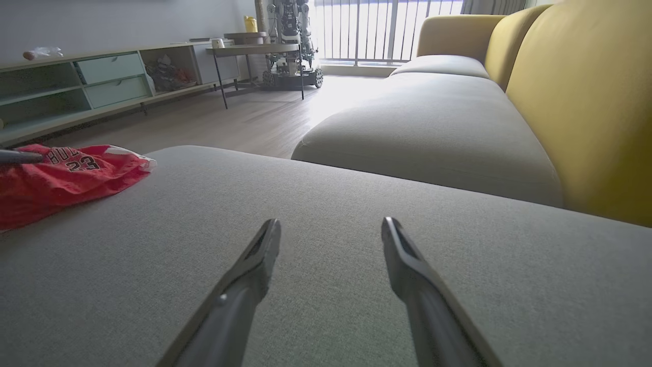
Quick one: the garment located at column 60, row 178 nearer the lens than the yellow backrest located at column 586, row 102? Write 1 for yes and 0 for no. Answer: 1
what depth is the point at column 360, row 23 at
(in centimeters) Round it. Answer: ~317 centimeters.
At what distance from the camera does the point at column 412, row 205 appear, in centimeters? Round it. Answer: ~29 centimeters.
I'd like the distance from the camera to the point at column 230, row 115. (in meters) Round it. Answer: ~1.95 meters.
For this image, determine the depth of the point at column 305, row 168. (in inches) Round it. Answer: ~15 inches.
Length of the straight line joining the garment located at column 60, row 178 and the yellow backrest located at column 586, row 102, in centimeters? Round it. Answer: ~87 centimeters.
